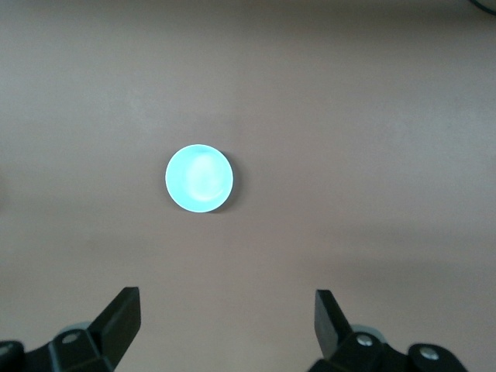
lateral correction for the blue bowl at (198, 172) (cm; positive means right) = -8.1
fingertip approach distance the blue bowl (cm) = 40.9
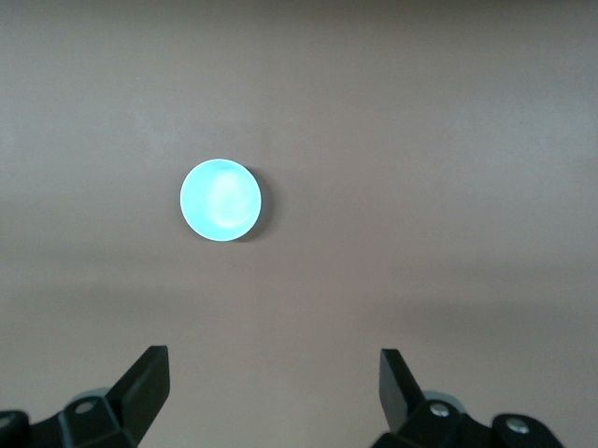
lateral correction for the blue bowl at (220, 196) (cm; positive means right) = -11.1
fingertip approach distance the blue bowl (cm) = 41.3
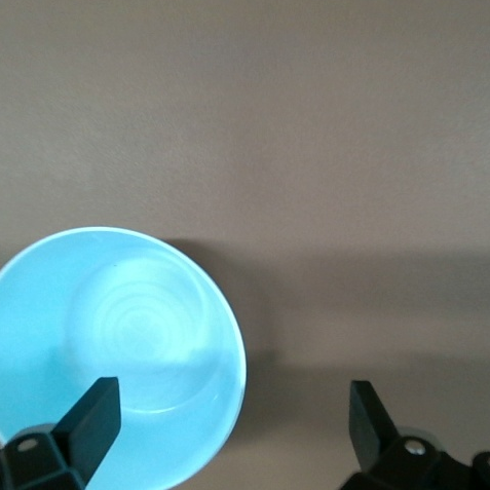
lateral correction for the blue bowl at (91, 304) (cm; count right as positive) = -7.9
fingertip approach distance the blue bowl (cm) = 4.6
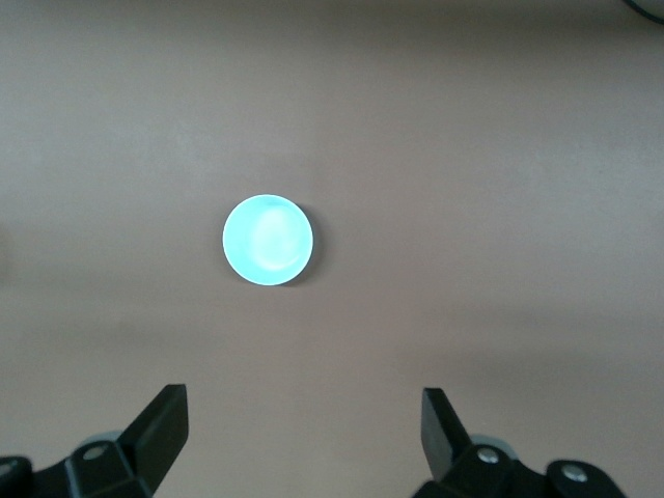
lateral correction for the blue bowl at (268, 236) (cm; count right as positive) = -7.9
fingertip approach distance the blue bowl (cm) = 41.1
